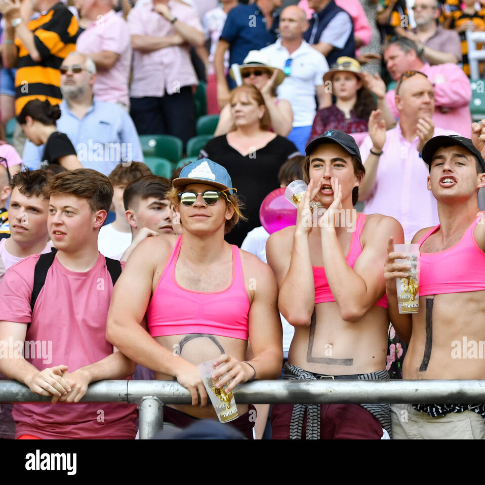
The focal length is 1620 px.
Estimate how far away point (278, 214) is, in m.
9.02
